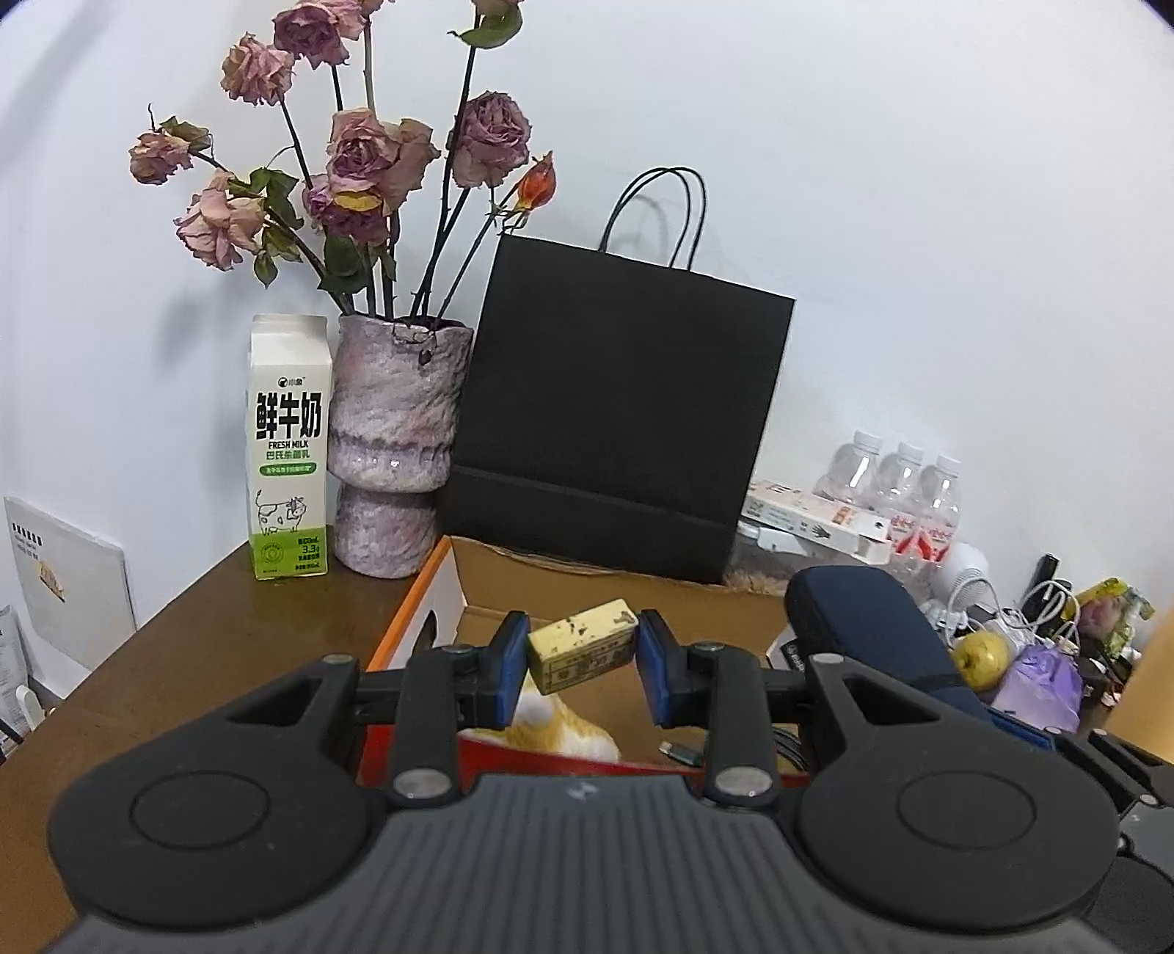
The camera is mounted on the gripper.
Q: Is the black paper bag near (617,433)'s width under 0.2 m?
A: no
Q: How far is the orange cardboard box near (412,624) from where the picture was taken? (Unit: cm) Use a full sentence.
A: From the viewpoint of this photo, the orange cardboard box near (412,624) is 34 cm away.
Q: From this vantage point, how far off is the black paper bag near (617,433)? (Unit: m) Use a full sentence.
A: From where the picture was taken, the black paper bag near (617,433) is about 0.45 m away.
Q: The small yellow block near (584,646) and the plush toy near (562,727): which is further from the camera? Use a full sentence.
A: Of the pair the small yellow block near (584,646) and the plush toy near (562,727), the one farther out is the plush toy.
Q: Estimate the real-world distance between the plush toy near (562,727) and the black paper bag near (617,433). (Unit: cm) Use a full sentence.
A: Measured point to point, the plush toy near (562,727) and the black paper bag near (617,433) are 25 cm apart.
